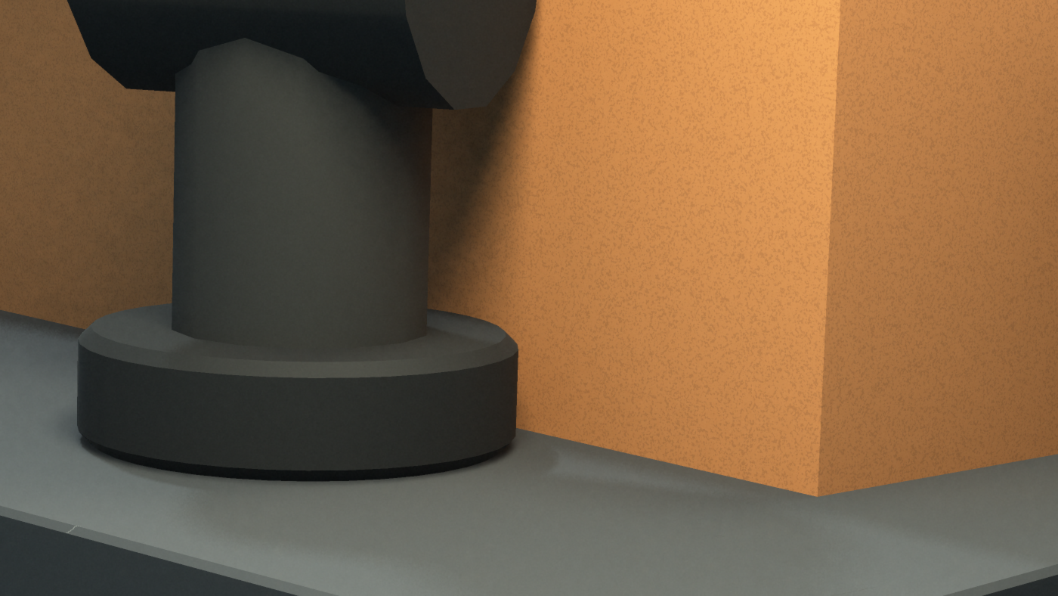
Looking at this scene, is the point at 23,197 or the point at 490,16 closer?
the point at 490,16

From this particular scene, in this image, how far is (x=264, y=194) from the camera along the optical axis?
850mm

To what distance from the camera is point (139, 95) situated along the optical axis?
1.069m

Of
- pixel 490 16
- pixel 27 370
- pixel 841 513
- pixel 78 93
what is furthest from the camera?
pixel 78 93

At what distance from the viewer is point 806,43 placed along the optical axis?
0.828 metres

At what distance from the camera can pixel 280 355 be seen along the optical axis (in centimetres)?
84.0

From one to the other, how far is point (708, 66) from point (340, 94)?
10.9 centimetres

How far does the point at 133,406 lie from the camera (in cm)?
84.5

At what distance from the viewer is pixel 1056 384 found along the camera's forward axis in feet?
2.987

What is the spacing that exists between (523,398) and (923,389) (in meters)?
0.135

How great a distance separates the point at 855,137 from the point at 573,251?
0.114 m

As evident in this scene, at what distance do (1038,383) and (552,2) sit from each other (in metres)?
0.193

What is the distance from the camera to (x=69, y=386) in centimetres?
97.9

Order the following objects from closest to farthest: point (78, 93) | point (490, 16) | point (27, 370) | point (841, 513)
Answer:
point (841, 513) → point (490, 16) → point (27, 370) → point (78, 93)

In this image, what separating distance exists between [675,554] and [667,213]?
0.148 m

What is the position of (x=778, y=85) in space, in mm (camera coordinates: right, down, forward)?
(72, -61, 837)

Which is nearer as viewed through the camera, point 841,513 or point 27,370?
point 841,513

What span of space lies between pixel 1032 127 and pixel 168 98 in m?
0.333

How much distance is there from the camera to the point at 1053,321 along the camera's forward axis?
2.970 feet

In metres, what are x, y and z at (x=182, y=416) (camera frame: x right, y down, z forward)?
(-0.100, 0.034, 0.835)

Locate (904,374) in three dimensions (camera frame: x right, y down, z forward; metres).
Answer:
(0.111, 0.023, 0.858)

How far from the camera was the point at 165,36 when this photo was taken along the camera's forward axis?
2.808ft

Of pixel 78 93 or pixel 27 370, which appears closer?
pixel 27 370
